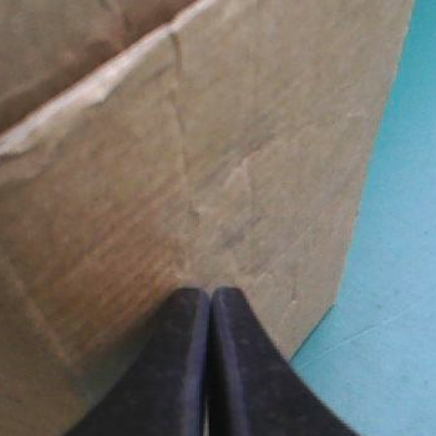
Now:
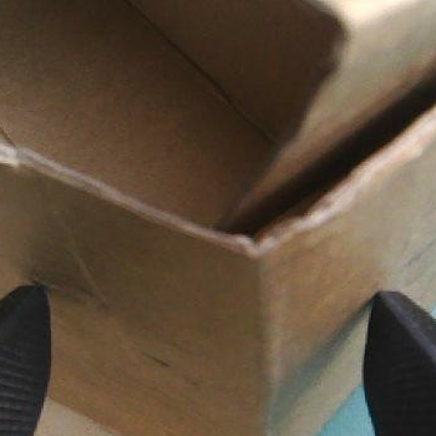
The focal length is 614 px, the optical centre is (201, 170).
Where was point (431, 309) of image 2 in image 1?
[325, 314]
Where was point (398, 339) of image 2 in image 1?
on the gripper
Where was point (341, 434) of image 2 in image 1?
out of view
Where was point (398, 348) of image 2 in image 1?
on the gripper
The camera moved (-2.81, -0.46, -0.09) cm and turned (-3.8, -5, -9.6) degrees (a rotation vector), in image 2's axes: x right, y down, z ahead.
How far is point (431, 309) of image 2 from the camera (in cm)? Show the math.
In image 1: (325, 314)
Lens distortion: small
With the camera's turn undone = (325, 314) rotated by (3.8, 5, 9.6) degrees = (357, 297)
Parallax in x = 357 − 431 = -74 px
Pixels from centre = 357 − 201 = 156 px
Depth = (focal length × move right − pixels from centre × move ahead) ÷ parallax = (614 × (-2.81) − 156 × (-0.09)) ÷ (-74) = (-1725.34 − (-14.04)) ÷ (-74) = -1711.3 ÷ (-74) = 23.1 cm
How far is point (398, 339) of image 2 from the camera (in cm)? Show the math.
In image 1: it moves with the camera, so can't triangulate
Depth ≈ 10.4 cm
